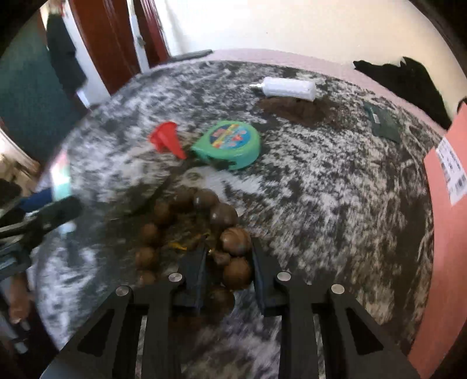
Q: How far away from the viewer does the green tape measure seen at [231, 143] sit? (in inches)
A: That's 6.1 inches.
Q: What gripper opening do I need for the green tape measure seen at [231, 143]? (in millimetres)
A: 56 millimetres
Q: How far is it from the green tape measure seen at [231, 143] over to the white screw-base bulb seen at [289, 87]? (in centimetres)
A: About 12.7 centimetres.
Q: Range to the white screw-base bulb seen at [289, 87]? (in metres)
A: Depth: 0.192 metres.
